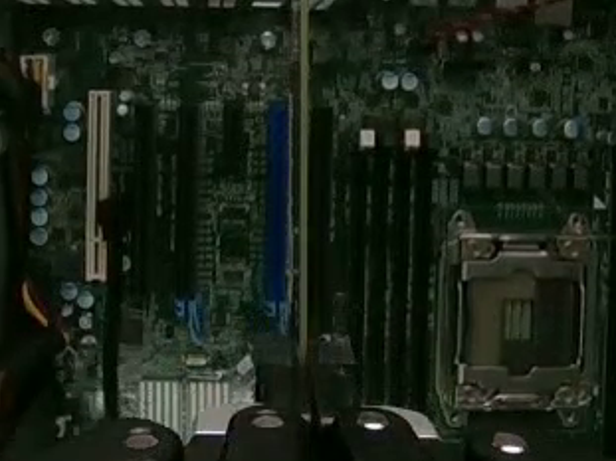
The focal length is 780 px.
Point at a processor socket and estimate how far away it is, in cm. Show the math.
Pixel: (512, 287)
Opposite edges: (515, 234), (515, 410)
Span in the image = 410 − 234 = 176 px
Physical span ≈ 8.4 cm
Depth = focal length × physical span / span in the image = 780 × 8.4 / 176 = 37.2 cm
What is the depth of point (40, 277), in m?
0.351
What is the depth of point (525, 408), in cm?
36.8
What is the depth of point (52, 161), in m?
0.362
